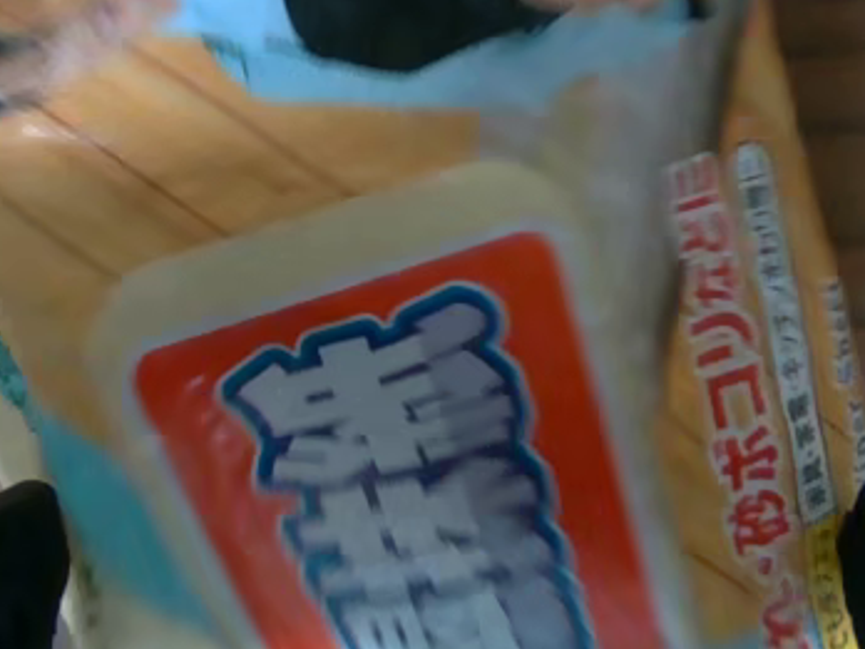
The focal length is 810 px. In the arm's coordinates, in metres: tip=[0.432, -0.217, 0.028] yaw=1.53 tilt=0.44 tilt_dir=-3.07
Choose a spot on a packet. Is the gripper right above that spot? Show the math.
Packet: at (316, 160)
Spot straight below the gripper: (437, 533)
Gap right in the image ~ -0.012 m
Gap up in the image ~ 0.042 m
Image right, in the arm's axes = (cos(yaw), sin(yaw)) = (cos(1.53), sin(1.53)) = (0.041, 0.999)
Image up, in the arm's axes = (-sin(yaw), cos(yaw)) = (-0.999, 0.041)
Move = gap right * image right + gap up * image up = -0.012 * (0.041, 0.999) + 0.042 * (-0.999, 0.041) = (-0.042, -0.010) m
New position = tip + move = (0.432, -0.217) + (-0.042, -0.010) = (0.390, -0.227) m
Distance to move = sqrt((-0.042)**2 + (-0.010)**2) = 0.043 m
Lined up (within 0.02 m)? 0.043 >= 0.02, so no
